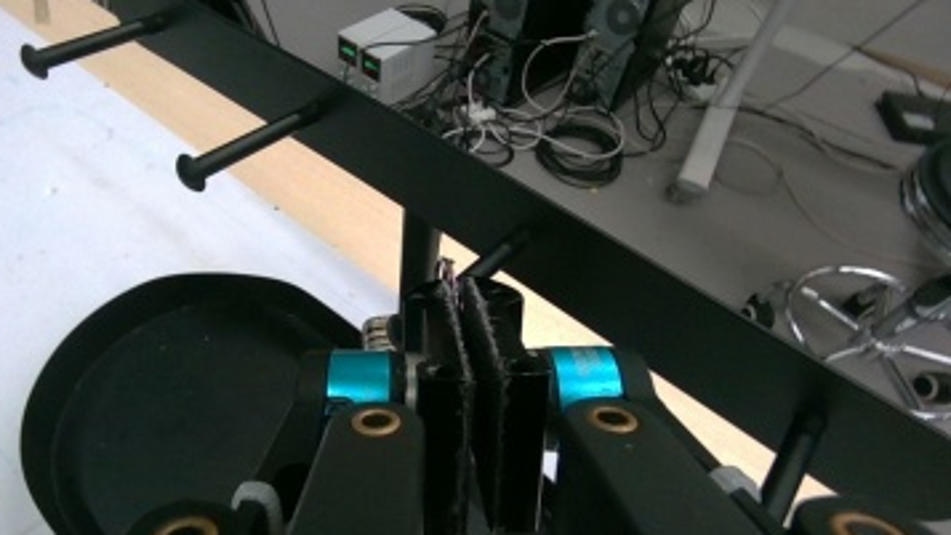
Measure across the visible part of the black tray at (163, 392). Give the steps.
Real size ~ 15.0 cm
Edges: (55, 530), (262, 280)
Size in pixels = sqrt((262 - 55)**2 + (530 - 280)**2) = 325 px
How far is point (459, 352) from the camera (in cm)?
8.9
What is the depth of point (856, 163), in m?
1.570
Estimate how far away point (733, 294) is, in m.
1.283
